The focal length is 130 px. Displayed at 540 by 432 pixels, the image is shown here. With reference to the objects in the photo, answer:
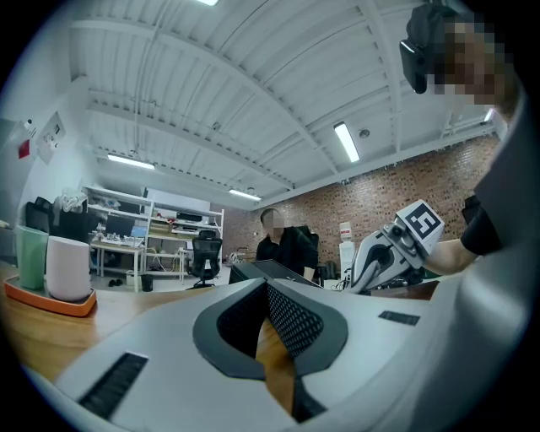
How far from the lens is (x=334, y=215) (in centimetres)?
310.0

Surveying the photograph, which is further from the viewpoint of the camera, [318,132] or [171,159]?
[171,159]

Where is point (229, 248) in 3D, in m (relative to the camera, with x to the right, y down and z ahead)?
(-1.988, 1.717, 6.213)

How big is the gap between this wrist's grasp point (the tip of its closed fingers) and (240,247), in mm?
5733

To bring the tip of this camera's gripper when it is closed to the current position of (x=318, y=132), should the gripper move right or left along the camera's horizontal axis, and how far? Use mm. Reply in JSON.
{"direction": "right", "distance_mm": 948}

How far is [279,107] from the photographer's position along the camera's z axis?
1.456m

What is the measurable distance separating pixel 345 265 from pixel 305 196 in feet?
7.380

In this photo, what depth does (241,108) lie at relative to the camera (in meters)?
1.599

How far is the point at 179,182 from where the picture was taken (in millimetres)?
3296

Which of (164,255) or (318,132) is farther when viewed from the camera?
(164,255)

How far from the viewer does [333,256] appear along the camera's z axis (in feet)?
9.708

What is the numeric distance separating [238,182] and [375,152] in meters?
3.906

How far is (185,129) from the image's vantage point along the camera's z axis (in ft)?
5.970

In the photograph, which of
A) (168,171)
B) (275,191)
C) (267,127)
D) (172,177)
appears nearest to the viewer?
(267,127)

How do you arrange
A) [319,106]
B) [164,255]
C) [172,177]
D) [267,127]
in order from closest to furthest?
1. [319,106]
2. [267,127]
3. [164,255]
4. [172,177]

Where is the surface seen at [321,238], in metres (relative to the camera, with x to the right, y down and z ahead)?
(1.436, 0.634, 3.237)

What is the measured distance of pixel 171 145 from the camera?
6.954ft

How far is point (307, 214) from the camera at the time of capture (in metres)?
3.663

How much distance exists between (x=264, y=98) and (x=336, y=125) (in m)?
1.091

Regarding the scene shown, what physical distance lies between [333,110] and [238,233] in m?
5.577

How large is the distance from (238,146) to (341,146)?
2.224m

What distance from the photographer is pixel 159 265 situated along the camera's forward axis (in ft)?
7.882

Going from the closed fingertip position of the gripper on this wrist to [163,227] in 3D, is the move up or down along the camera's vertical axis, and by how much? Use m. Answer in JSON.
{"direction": "down", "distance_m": 0.239}

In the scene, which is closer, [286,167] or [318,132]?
[318,132]

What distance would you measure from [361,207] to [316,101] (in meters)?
2.437

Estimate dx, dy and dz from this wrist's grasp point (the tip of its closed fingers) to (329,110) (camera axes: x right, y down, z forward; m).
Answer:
(0.977, -1.742, 1.484)

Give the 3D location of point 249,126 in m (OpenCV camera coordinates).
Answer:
(-0.329, -1.546, 1.949)
